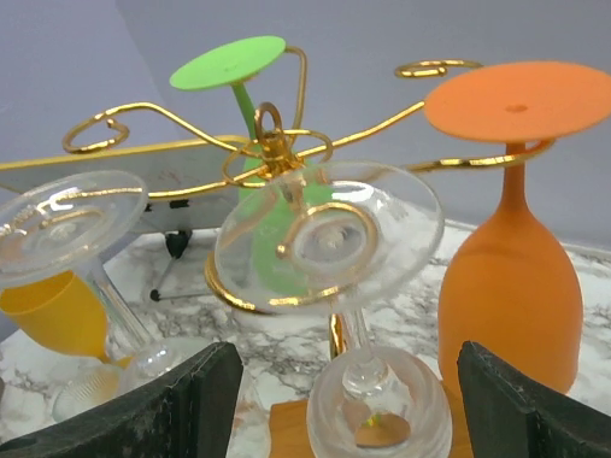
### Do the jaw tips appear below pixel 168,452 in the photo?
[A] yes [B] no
B

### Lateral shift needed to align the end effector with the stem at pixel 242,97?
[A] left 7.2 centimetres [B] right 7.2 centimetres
A

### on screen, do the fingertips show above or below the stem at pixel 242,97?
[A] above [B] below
B

